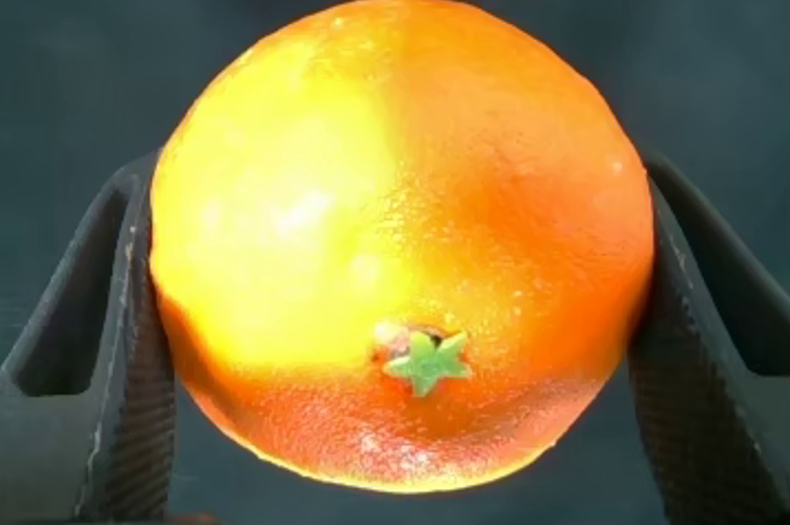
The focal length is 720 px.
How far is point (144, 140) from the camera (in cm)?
18.9
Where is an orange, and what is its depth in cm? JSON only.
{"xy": [400, 259], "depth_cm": 7.5}
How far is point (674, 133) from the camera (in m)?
0.225
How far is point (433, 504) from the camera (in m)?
0.251
